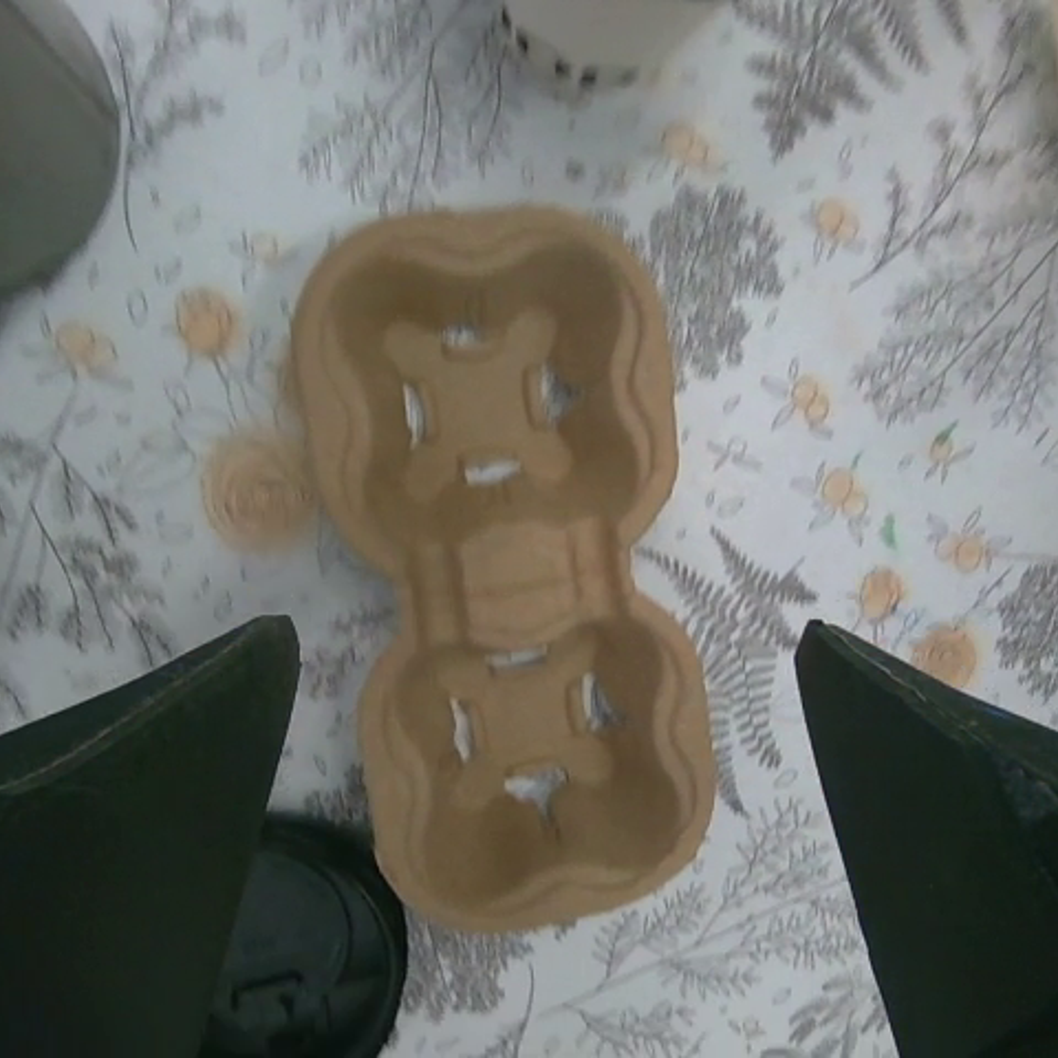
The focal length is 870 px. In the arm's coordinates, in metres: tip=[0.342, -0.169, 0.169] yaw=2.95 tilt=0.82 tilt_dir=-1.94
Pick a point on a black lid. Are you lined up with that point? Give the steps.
Black lid: pixel (316, 957)
Spot straight below the gripper: (484, 572)
Offset right in the picture ≈ -0.052 m
Offset up in the picture ≈ -0.127 m
Picture right, in the arm's axes = (cos(yaw), sin(yaw)) = (cos(2.95), sin(2.95)) = (-0.982, 0.190)
Picture up, in the arm's axes = (-sin(yaw), cos(yaw)) = (-0.190, -0.982)
Move = offset right * picture right + offset up * picture up = -0.052 * (-0.982, 0.190) + (-0.127) * (-0.190, -0.982) = (0.075, 0.115) m
Target = tip + move = (0.342, -0.169) + (0.075, 0.115) = (0.417, -0.054) m
Length of the move = sqrt(0.075^2 + 0.115^2) = 0.137 m
Lined up (within 0.02 m)? 0.137 >= 0.02, so no
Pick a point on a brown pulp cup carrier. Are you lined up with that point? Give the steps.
Brown pulp cup carrier: pixel (481, 353)
Spot straight below the gripper: (484, 572)
Offset right in the picture ≈ 0.002 m
Offset up in the picture ≈ 0.067 m
Picture right, in the arm's axes = (cos(yaw), sin(yaw)) = (cos(2.95), sin(2.95)) = (-0.982, 0.190)
Picture up, in the arm's axes = (-sin(yaw), cos(yaw)) = (-0.190, -0.982)
Move = offset right * picture right + offset up * picture up = 0.002 * (-0.982, 0.190) + 0.067 * (-0.190, -0.982) = (-0.015, -0.065) m
Target = tip + move = (0.342, -0.169) + (-0.015, -0.065) = (0.327, -0.234) m
Length of the move = sqrt((-0.015)^2 + (-0.065)^2) = 0.067 m
Lined up (within 0.02 m)? 0.067 >= 0.02, so no
